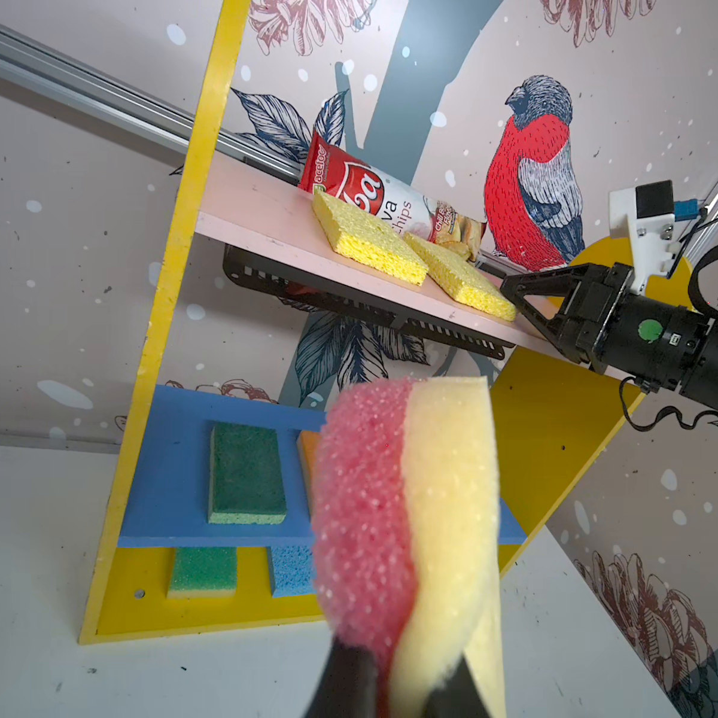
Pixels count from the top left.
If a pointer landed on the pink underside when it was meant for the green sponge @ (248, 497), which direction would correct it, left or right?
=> left
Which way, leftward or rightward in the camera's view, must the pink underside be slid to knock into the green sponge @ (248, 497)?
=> leftward
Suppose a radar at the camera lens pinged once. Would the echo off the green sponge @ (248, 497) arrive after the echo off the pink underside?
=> yes
